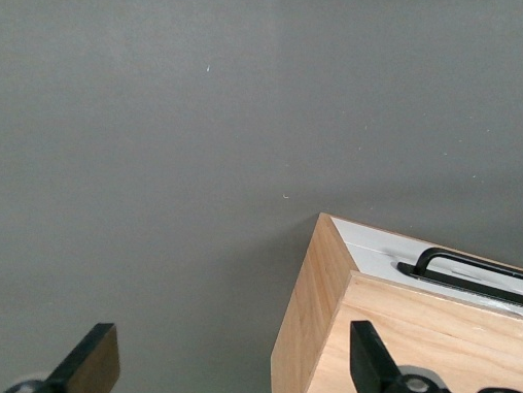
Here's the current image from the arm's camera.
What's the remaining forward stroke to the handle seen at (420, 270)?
About 25 cm
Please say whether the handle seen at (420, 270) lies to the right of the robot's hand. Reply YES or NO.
YES
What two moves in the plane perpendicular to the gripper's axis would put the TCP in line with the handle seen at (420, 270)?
18 cm right / 4 cm down
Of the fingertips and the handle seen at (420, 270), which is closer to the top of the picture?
The handle seen at (420, 270)
